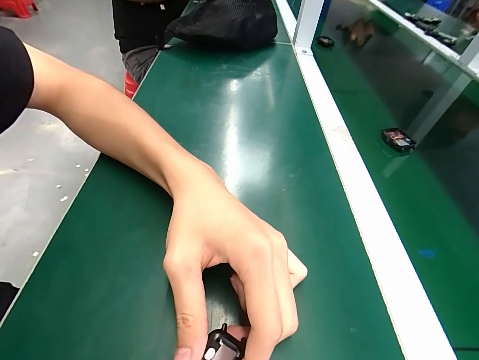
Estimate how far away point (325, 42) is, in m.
0.625
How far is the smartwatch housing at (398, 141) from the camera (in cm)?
37.4
